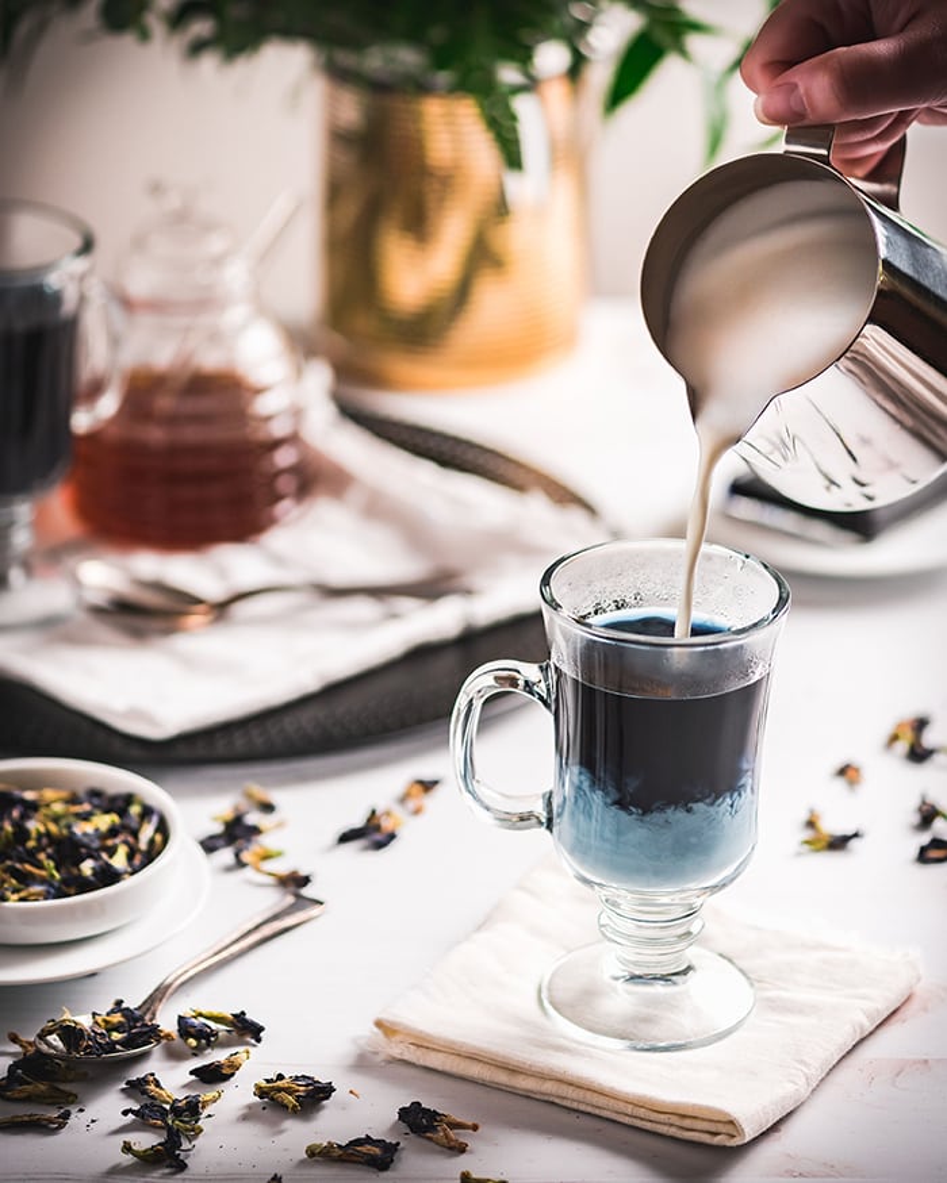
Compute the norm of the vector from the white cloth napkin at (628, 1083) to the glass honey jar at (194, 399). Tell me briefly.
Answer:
Roughly 43.3 cm in a straight line.
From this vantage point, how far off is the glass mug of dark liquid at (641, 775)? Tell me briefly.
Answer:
Maybe 83.1 cm.
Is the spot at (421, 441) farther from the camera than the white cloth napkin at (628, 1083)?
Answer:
yes
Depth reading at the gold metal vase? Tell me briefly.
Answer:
Maybe 129.1 cm.
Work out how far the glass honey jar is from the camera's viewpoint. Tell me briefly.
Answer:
I'd estimate 115.3 cm.
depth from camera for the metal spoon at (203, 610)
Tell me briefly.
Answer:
The camera is 109.7 cm from the metal spoon at (203, 610).
